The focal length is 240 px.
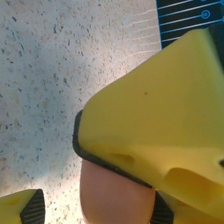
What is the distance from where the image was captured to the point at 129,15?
307mm

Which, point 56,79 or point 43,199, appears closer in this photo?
point 43,199

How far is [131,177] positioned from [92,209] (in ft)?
0.045

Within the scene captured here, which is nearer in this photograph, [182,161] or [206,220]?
[182,161]

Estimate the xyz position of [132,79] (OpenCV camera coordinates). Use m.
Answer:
(0.005, -0.008, 0.061)

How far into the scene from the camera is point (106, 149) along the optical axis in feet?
0.186

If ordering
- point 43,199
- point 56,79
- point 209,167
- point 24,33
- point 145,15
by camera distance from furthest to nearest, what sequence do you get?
1. point 145,15
2. point 56,79
3. point 24,33
4. point 43,199
5. point 209,167

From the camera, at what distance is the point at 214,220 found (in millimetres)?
68

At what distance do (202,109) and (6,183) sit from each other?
8.9cm

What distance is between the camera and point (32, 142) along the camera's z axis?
4.64 inches

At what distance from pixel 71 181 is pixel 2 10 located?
0.101 metres

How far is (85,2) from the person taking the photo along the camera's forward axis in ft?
0.622

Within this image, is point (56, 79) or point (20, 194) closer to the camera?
point (20, 194)

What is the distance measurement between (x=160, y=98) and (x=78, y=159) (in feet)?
0.381

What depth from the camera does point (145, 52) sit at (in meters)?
0.370

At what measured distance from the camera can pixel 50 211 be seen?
0.126 m

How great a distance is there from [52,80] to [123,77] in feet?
0.276

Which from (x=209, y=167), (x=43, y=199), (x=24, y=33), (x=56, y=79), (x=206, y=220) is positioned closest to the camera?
(x=209, y=167)

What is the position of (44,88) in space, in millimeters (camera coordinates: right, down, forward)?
(-37, -13, 131)

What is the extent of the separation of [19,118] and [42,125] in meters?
0.017

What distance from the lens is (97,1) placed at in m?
0.213

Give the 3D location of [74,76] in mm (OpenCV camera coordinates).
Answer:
(-25, -24, 163)

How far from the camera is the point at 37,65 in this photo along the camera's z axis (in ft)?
0.417
